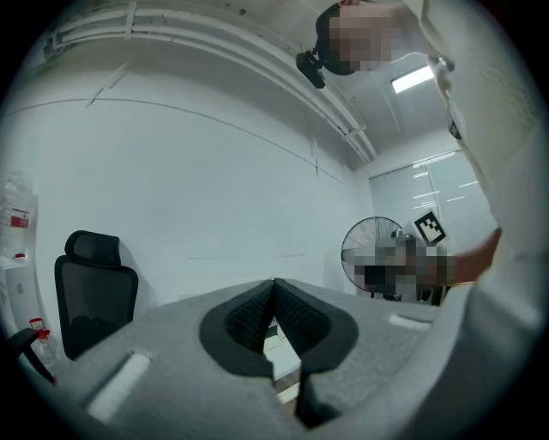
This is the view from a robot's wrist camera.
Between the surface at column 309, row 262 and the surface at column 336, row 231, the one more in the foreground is the surface at column 309, row 262.
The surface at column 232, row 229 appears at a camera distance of 0.86 m.
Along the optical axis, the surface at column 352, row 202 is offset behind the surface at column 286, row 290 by 2.08 m.
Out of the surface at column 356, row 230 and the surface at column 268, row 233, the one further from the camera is the surface at column 356, row 230.
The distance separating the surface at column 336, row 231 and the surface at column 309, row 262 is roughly 0.68 m.
